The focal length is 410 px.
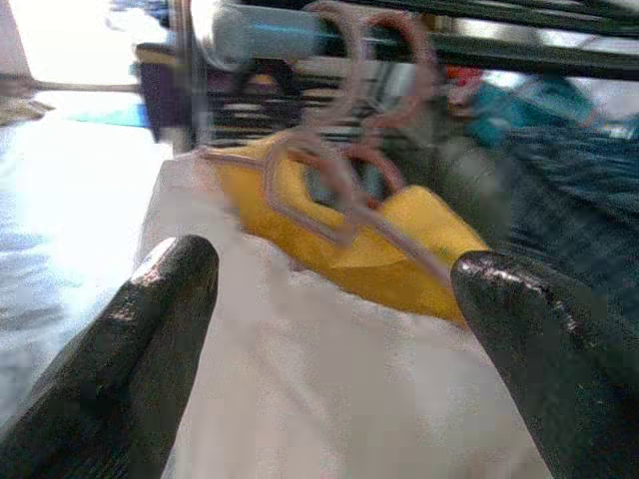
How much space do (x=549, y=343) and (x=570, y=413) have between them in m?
0.01

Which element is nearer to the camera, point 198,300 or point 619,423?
point 619,423

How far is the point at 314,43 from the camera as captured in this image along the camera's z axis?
0.758 feet

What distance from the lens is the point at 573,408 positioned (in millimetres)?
64

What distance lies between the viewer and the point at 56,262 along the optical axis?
105.2 centimetres

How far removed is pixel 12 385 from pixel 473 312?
105.5 cm

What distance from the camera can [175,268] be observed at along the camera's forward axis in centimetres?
8.2

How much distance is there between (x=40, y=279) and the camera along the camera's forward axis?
39.76 inches

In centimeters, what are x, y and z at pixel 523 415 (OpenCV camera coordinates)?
(3.8, 3.4, 7.7)

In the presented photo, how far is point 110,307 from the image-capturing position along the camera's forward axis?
2.75 inches

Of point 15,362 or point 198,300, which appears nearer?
point 198,300

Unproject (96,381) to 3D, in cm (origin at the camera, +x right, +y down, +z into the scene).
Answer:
(-3.1, 2.0, 5.6)

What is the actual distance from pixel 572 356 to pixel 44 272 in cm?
122.2

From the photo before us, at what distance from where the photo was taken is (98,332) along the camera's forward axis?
0.206 feet

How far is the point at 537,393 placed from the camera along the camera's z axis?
7.3 centimetres

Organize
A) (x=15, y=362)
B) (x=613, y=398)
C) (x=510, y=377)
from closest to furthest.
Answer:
(x=613, y=398) < (x=510, y=377) < (x=15, y=362)

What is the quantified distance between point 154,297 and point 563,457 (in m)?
0.07

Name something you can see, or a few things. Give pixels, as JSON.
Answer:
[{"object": "dark rail", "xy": [499, 50]}]
